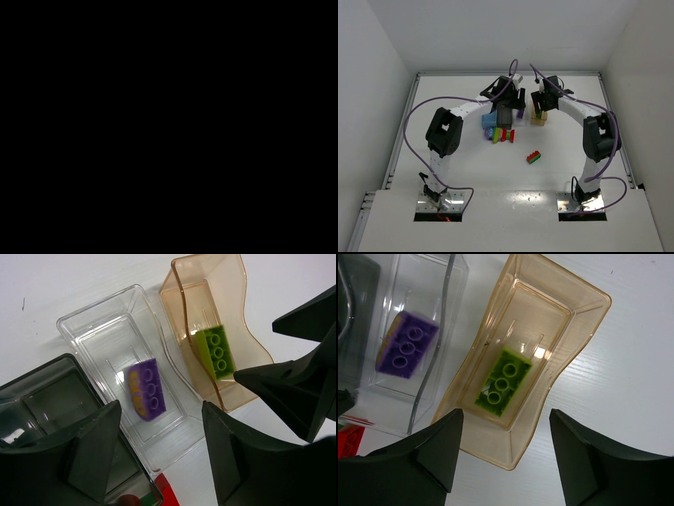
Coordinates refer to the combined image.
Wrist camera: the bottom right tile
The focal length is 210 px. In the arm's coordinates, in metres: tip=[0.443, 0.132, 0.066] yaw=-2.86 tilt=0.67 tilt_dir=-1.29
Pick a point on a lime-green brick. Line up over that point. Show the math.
Lime-green brick: pixel (503, 385)
Going straight down, the gripper lands at: (506, 394)
Offset right in the picture ≈ -0.003 m
Offset up in the picture ≈ 0.009 m
Picture right, in the arm's axes = (cos(yaw), sin(yaw)) = (cos(-2.86), sin(-2.86)) = (-0.961, -0.278)
Picture up, in the arm's axes = (-sin(yaw), cos(yaw)) = (0.278, -0.961)
Move = offset right × picture right + offset up × picture up = -0.003 × (-0.961, -0.278) + 0.009 × (0.278, -0.961) = (0.005, -0.008) m
New position = tip + move = (0.443, 0.132) + (0.005, -0.008) = (0.448, 0.124) m
Length of the move = √(0.005² + (-0.008)²) = 0.009 m
Lined up before the move (within 0.02 m)? 0.009 < 0.02, so yes
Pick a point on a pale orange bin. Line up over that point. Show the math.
Pale orange bin: pixel (585, 312)
Going straight down, the gripper lands at: (506, 394)
Offset right in the picture ≈ 0.067 m
Offset up in the picture ≈ 0.075 m
Picture right, in the arm's axes = (cos(yaw), sin(yaw)) = (cos(-2.86), sin(-2.86)) = (-0.961, -0.278)
Picture up, in the arm's axes = (-sin(yaw), cos(yaw)) = (0.278, -0.961)
Move = offset right × picture right + offset up × picture up = 0.067 × (-0.961, -0.278) + 0.075 × (0.278, -0.961) = (-0.044, -0.091) m
New position = tip + move = (0.443, 0.132) + (-0.044, -0.091) = (0.399, 0.041) m
Length of the move = √((-0.044)² + (-0.091)²) = 0.101 m
Lined up before the move (within 0.02 m)? 0.101 ≥ 0.02, so no
